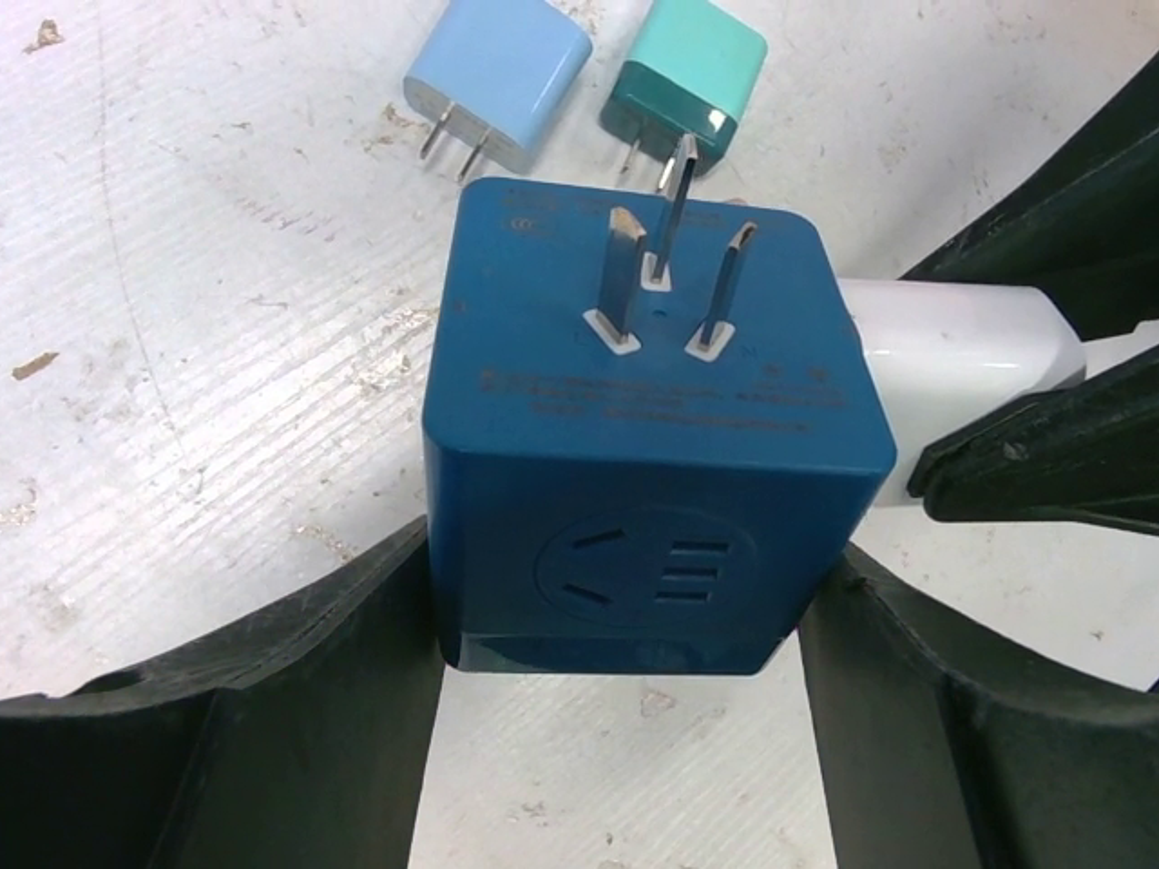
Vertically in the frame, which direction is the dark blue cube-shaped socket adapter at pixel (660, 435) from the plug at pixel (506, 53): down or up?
Down.
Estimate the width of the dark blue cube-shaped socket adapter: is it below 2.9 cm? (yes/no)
No.
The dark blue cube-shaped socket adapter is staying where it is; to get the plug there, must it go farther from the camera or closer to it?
Closer.
